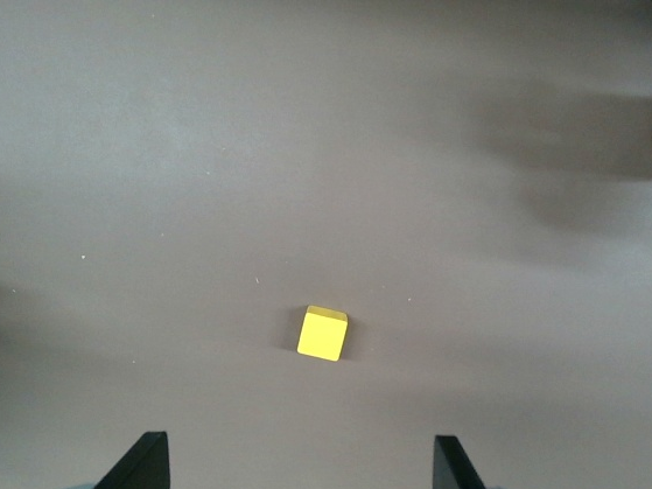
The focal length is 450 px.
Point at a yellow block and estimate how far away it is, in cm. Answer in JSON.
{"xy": [321, 334], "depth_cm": 53.0}
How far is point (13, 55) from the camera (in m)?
0.529
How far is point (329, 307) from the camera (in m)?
0.569
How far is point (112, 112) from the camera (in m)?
0.537
